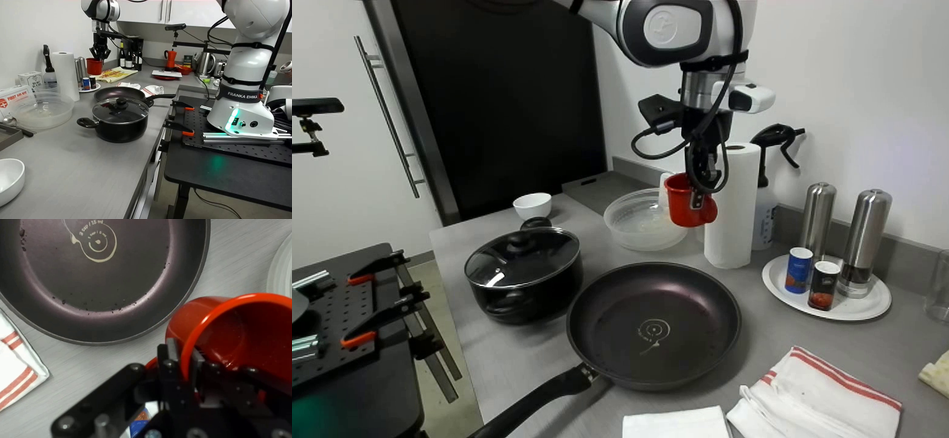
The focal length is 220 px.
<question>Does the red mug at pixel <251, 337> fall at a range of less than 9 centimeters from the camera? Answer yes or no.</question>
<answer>No</answer>
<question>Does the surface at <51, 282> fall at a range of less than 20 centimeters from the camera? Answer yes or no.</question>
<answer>No</answer>
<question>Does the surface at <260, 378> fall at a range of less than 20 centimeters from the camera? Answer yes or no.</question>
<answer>Yes</answer>
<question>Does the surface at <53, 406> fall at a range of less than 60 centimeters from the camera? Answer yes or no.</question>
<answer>Yes</answer>
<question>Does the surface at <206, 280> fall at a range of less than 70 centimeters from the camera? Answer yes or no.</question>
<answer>Yes</answer>
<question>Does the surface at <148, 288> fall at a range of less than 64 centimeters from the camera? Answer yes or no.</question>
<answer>Yes</answer>
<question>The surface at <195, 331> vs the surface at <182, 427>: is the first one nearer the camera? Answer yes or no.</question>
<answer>No</answer>
